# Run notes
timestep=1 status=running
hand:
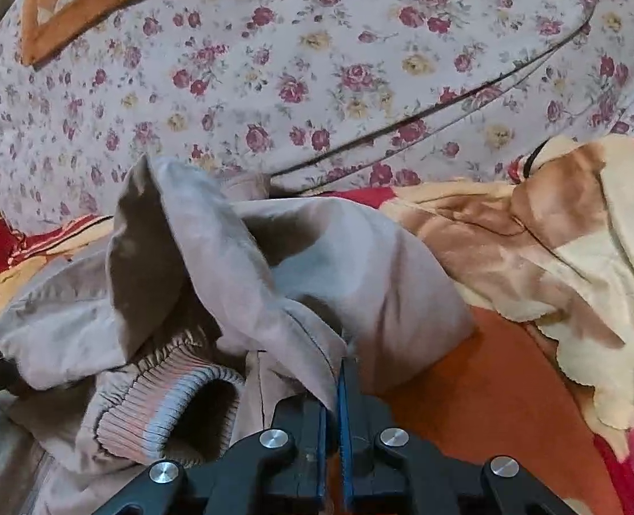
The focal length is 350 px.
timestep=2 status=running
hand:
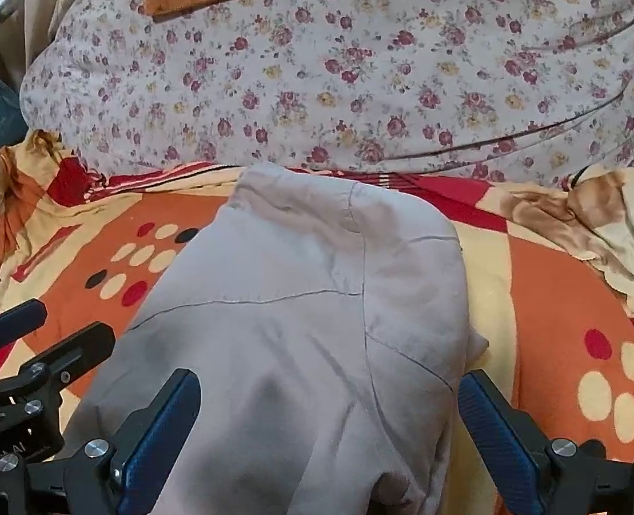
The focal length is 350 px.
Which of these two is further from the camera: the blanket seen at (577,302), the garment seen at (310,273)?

blanket

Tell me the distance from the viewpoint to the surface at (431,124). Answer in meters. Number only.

0.416

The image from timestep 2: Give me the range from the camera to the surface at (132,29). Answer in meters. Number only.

0.505

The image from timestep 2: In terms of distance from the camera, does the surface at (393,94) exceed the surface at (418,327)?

yes

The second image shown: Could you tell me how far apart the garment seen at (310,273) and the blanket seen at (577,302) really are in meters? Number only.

0.229

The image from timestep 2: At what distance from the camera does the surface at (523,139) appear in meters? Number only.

0.385

